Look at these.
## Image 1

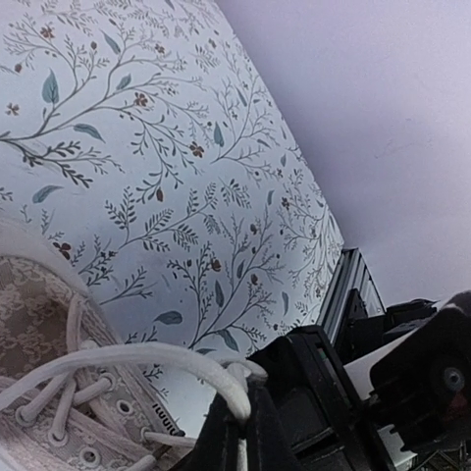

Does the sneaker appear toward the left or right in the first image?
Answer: left
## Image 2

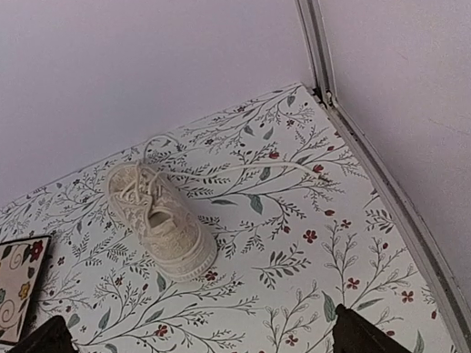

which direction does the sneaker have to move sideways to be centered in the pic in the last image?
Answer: right
